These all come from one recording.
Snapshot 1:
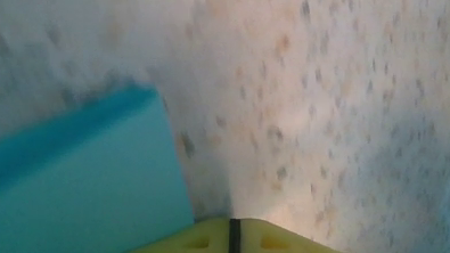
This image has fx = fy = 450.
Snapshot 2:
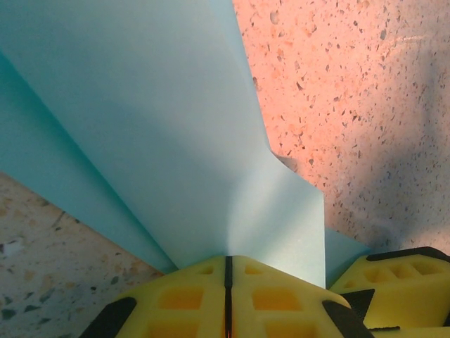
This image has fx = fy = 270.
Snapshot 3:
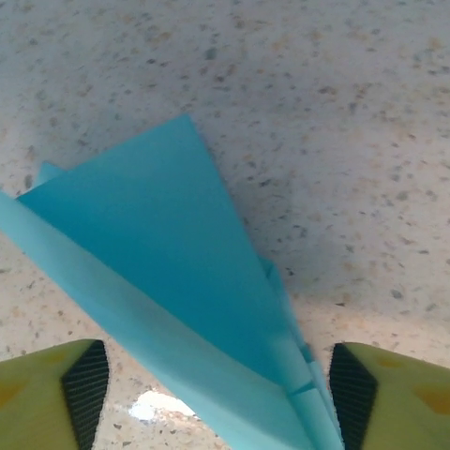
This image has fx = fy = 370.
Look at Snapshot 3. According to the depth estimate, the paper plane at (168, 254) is 12.7 cm from the camera.
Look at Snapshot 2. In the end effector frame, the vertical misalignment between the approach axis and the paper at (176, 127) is 4.9 cm up.
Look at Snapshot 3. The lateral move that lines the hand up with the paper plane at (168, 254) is 1.8 cm left.
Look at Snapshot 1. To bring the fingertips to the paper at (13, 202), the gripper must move 3.0 cm left, 3.1 cm up and 2.3 cm back.
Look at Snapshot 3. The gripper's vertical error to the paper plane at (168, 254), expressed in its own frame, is 0.6 cm up.
